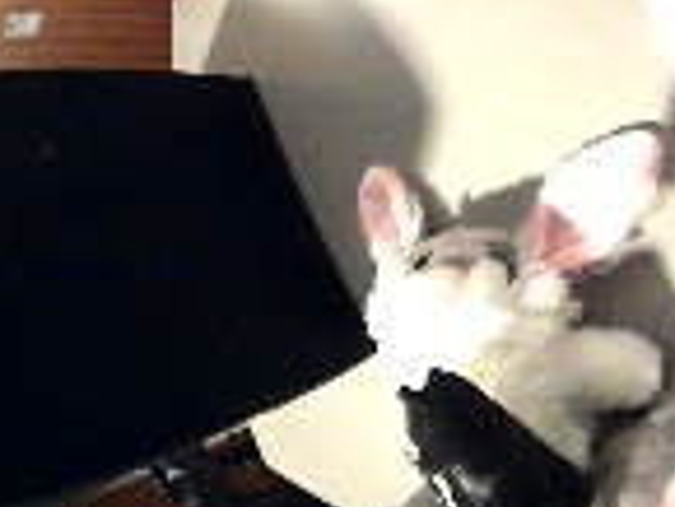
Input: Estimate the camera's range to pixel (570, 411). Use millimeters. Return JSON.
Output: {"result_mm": 92}
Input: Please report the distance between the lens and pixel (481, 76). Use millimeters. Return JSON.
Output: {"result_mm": 139}
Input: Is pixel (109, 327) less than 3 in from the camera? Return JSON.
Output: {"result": false}
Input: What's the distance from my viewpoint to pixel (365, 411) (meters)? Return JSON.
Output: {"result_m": 0.259}
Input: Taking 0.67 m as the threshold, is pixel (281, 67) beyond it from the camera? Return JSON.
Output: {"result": false}
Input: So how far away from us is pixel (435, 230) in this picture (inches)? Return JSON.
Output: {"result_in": 6.9}
